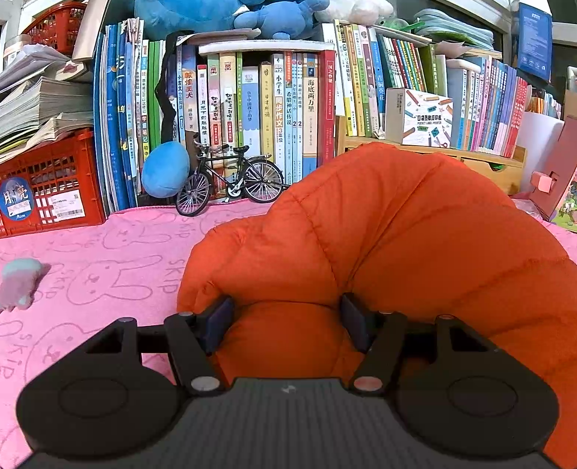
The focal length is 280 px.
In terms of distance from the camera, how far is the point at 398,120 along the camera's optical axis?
401 millimetres

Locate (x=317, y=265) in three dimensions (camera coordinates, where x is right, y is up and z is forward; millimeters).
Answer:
(15, -15, 137)

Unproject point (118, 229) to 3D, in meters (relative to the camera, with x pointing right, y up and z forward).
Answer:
(-0.225, 0.008, 0.317)

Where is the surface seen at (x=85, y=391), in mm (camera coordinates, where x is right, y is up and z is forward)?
(-50, -38, 46)

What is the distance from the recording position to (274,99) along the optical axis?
0.39m

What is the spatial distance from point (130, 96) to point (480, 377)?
1.390 feet

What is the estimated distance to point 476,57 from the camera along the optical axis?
37.5cm

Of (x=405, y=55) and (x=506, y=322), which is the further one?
(x=405, y=55)

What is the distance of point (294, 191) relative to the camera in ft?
0.49

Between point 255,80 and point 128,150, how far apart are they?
0.21 meters

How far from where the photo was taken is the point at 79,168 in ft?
0.98

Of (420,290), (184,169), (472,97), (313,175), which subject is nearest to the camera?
(420,290)

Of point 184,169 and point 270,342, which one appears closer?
point 270,342

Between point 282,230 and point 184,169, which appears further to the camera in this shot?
point 184,169

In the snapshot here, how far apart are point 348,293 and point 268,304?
41mm

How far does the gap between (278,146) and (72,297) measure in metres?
0.35

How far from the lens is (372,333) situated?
9.7 cm

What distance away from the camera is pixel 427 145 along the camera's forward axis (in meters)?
0.41

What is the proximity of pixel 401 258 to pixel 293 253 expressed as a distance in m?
0.05

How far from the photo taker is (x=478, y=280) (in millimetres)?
94

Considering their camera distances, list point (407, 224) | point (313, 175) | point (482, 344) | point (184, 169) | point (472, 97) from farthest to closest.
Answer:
point (472, 97) > point (184, 169) > point (313, 175) > point (407, 224) > point (482, 344)

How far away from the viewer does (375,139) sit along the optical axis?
0.44 meters

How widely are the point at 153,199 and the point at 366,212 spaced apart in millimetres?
326
